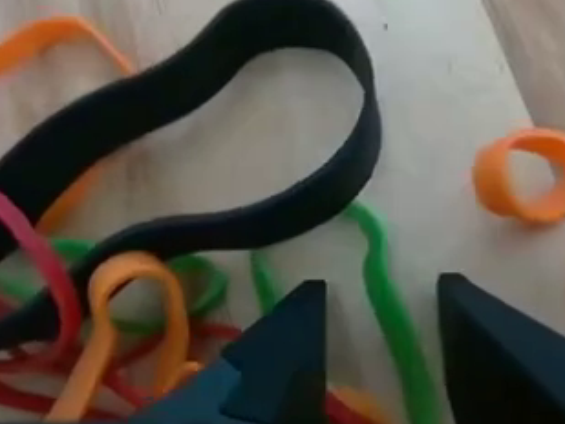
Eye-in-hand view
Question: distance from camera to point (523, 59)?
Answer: Looks like 4.8 inches.

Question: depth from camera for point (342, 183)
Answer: About 4.6 inches from the camera.

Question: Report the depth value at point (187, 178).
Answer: The camera is 5.2 inches from point (187, 178).

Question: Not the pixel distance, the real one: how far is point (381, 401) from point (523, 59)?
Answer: 3.0 inches

